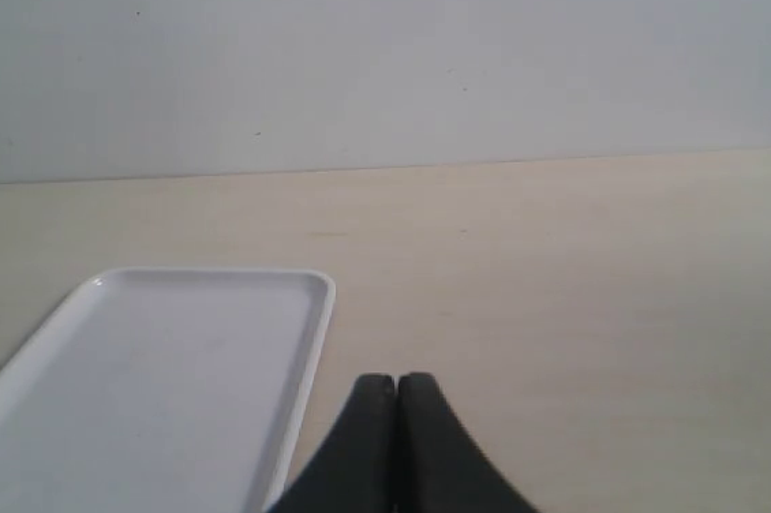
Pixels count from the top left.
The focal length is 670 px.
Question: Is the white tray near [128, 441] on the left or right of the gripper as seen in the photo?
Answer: Going by the photo, left.

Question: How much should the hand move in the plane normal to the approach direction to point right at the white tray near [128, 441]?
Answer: Go 5.7 in to the left and 6.5 in down.

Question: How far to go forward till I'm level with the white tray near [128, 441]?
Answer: Around 8.5 in to go.

